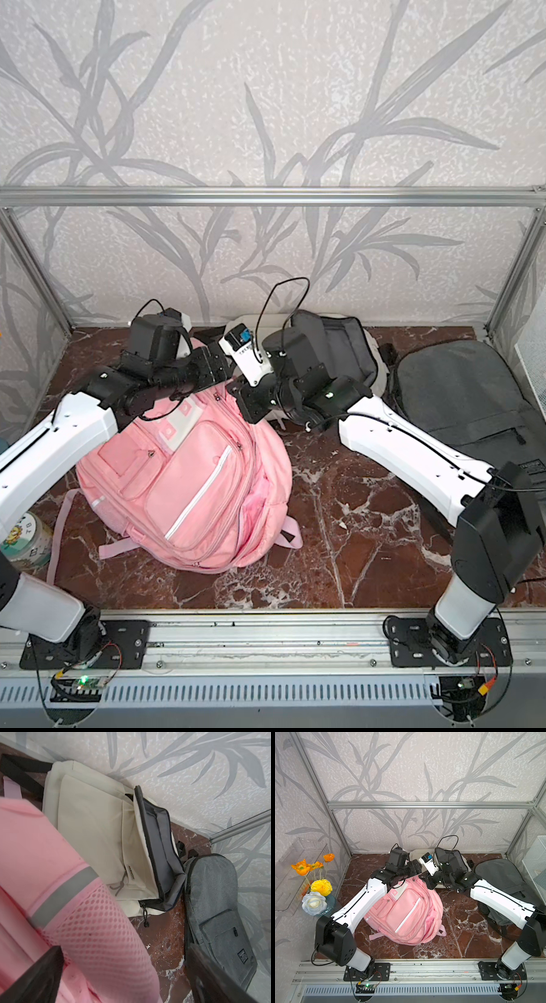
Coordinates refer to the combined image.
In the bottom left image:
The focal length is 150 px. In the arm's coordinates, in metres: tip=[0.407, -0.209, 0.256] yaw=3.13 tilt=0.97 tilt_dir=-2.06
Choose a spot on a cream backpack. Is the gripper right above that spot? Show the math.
Cream backpack: pixel (96, 837)
Where the gripper would land: (58, 936)
Offset right in the image ≈ 0.055 m
Offset up in the image ≈ 0.190 m
Image right, in the arm's axes = (cos(yaw), sin(yaw)) = (cos(3.13), sin(3.13)) = (-1.000, 0.012)
Image up, in the arm's axes = (-sin(yaw), cos(yaw)) = (-0.012, -1.000)
Move = offset right × image right + offset up × image up = 0.055 × (-1.000, 0.012) + 0.190 × (-0.012, -1.000) = (-0.057, -0.189) m
Goal = tip + move = (0.407, -0.209) + (-0.057, -0.189) = (0.350, -0.398) m
Distance to move = √((-0.057)² + (-0.189)²) = 0.197 m
Lined up (within 0.02 m)? 0.197 ≥ 0.02, so no
